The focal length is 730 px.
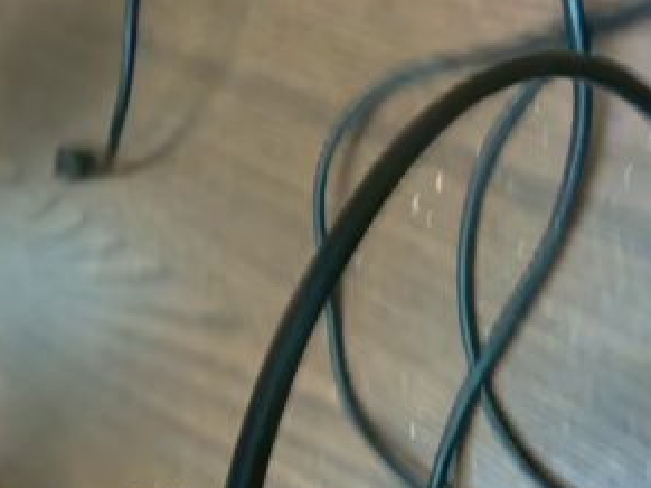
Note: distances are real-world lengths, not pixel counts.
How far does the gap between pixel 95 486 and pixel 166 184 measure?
156 millimetres

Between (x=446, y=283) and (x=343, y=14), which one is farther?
(x=343, y=14)

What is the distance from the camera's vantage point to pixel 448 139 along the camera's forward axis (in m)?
0.232

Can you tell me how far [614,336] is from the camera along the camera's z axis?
20.4 centimetres

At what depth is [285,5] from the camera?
269mm

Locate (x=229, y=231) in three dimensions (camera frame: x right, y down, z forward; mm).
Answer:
(-39, -5, 287)

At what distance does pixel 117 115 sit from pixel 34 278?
11.1 cm

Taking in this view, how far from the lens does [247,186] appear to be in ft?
0.923

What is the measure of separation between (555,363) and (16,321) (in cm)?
29.4

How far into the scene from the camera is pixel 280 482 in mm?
273

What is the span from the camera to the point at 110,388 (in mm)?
334

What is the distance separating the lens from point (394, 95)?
24.3 cm

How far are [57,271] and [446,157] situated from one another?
221mm

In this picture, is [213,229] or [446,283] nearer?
[446,283]

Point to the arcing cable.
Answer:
(256,428)

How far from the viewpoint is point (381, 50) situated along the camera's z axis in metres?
0.246

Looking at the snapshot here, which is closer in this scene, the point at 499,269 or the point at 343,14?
the point at 499,269

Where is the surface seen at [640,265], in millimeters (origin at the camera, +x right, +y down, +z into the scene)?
(80, 6, 200)
